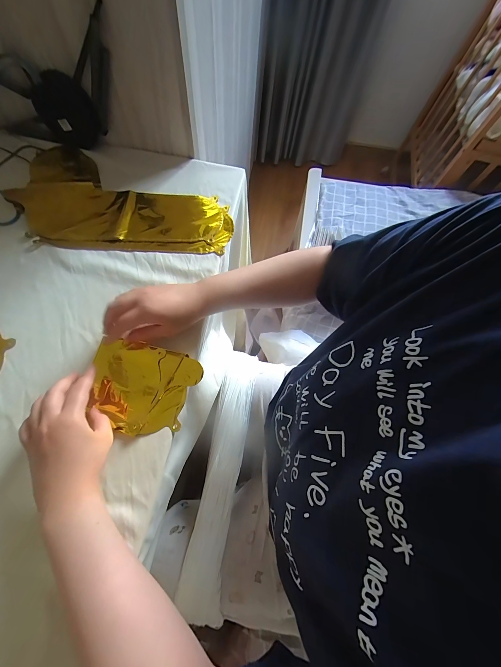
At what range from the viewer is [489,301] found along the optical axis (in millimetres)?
201

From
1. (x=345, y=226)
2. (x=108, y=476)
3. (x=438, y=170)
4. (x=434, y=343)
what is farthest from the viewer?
(x=438, y=170)

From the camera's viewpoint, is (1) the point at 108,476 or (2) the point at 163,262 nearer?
(1) the point at 108,476

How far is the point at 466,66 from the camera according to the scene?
55.53 inches

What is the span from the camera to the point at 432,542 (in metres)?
0.163

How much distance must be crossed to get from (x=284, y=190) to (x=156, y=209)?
1.281m

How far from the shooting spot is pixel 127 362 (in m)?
0.367

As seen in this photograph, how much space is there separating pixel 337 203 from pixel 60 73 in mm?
908

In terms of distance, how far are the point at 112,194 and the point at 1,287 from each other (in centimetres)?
26.8

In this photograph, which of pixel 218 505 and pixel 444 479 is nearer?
pixel 444 479

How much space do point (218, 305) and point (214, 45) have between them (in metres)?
0.619

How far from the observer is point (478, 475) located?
151mm

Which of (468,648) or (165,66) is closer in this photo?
(468,648)

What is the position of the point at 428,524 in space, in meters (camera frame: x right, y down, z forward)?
(0.112, 0.125, 0.166)

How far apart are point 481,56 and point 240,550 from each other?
211.5 centimetres

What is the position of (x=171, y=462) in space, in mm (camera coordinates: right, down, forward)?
(-115, 186, 349)

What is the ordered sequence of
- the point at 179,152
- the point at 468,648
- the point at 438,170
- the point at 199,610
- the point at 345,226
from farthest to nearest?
the point at 438,170
the point at 345,226
the point at 179,152
the point at 199,610
the point at 468,648

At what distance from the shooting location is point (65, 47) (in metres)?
0.460

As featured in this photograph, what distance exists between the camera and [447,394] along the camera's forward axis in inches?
7.68

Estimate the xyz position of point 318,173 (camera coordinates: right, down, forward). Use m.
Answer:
(0.259, -0.634, 1.117)

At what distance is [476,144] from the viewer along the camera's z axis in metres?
1.126

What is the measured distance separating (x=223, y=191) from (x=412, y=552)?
0.599 metres

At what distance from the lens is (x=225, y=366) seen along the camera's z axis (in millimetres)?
598
